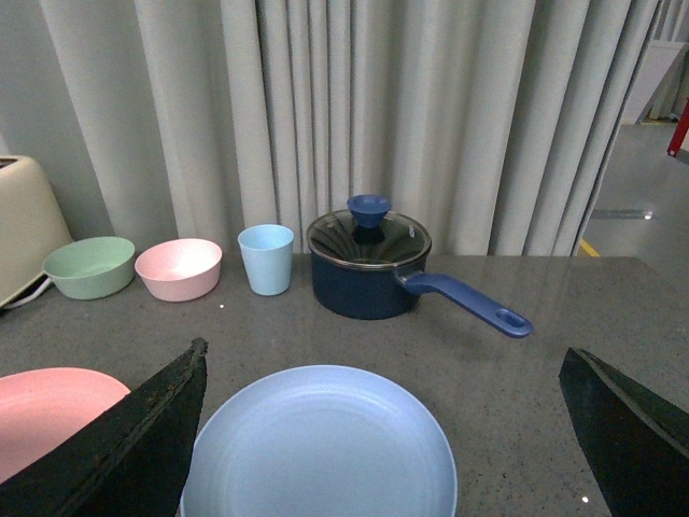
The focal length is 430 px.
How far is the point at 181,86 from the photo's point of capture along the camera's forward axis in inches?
22.80

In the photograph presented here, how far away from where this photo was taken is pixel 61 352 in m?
0.51

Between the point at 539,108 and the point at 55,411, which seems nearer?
the point at 55,411

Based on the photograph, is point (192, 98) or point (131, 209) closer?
point (192, 98)

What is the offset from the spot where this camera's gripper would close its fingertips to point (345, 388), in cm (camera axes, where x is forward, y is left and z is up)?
(34.7, 0.8, -10.7)

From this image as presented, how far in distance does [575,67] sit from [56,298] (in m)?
0.79

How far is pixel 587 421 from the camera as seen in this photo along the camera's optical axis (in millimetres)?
90

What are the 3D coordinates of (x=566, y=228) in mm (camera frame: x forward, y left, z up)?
(716, -372, 59)

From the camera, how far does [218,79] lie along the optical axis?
604 millimetres

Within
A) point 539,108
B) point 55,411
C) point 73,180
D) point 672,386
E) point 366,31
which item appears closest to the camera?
point 55,411

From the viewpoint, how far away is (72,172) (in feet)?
2.20

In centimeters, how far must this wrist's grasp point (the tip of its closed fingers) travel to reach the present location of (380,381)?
35.4

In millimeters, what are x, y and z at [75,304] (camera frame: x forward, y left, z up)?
(594, 376, -57)

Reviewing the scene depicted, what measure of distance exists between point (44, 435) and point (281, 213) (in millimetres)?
421

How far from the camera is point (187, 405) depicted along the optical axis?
0.289 feet

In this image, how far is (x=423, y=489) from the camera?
35.7 centimetres

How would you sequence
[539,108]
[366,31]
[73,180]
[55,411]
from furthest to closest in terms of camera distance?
1. [73,180]
2. [539,108]
3. [366,31]
4. [55,411]

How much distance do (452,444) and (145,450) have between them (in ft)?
1.27

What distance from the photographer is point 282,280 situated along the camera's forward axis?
2.013 ft

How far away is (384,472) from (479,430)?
111mm

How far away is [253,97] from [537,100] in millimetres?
394

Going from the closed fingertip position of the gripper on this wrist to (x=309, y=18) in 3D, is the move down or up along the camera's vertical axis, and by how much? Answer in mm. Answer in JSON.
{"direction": "up", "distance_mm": 332}

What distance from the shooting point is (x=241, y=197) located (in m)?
0.69

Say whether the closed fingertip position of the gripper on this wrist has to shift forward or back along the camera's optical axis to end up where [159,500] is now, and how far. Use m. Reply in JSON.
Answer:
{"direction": "back", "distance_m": 0.020}

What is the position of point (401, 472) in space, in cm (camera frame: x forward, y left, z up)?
(37.5, -4.9, -18.3)

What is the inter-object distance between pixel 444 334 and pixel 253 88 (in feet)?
1.36

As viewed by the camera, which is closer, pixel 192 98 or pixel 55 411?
pixel 55 411
